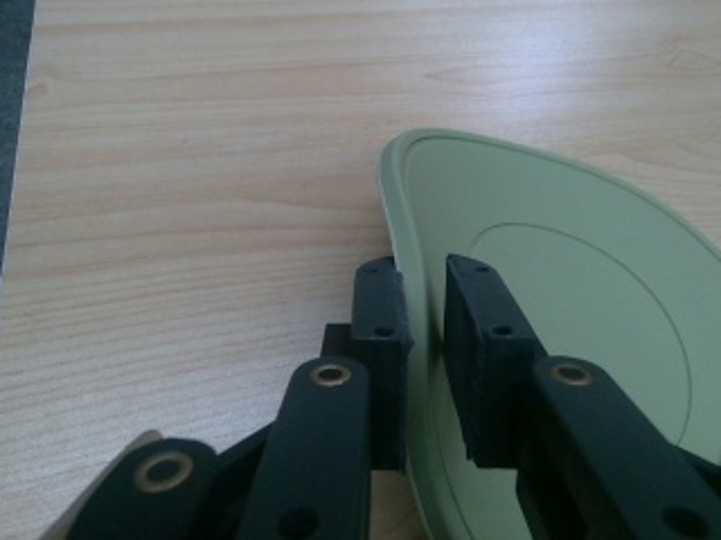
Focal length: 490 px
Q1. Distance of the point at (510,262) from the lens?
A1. About 16.5cm

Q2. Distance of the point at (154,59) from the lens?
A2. About 20.5cm

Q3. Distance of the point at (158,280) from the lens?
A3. About 15.7cm

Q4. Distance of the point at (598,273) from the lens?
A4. About 16.6cm

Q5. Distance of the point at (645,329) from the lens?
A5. About 15.7cm

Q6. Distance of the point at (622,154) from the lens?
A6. About 20.3cm

